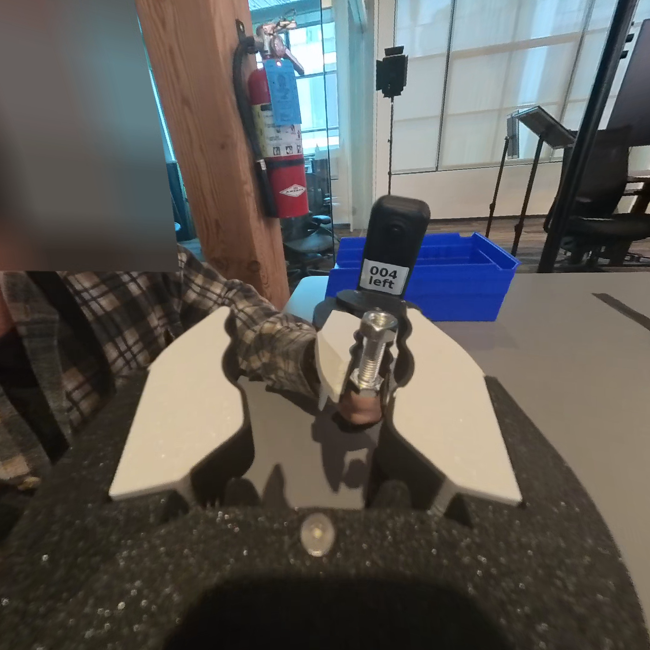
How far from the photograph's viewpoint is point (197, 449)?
6.5 cm

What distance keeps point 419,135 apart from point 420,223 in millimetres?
5114

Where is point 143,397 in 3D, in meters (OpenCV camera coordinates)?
(-0.049, 0.019, 0.078)

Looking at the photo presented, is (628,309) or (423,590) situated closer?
(423,590)

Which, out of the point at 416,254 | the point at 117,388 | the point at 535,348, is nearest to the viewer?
the point at 416,254

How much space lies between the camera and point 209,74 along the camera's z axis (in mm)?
601

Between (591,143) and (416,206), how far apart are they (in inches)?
48.17

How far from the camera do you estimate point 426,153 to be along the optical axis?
4.469m

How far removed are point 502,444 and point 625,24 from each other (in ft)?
4.595

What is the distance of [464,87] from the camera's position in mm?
4098

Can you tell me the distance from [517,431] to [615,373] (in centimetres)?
42.9

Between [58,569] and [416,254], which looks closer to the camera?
[58,569]

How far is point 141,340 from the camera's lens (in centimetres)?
30.5

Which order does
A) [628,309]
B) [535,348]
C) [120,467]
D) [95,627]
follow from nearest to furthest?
[95,627]
[120,467]
[535,348]
[628,309]

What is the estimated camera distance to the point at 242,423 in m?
0.072

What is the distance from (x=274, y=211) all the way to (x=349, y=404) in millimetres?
630

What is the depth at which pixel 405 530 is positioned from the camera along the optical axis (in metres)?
0.049

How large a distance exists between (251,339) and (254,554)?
35.6cm

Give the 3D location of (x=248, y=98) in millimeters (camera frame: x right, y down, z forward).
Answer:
(-167, -489, 642)

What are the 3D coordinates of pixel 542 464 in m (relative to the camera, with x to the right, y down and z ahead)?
(0.048, 0.031, 0.066)

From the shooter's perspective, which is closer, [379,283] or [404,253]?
[404,253]

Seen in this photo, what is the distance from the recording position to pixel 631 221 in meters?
1.930

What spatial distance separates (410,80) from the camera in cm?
411.4
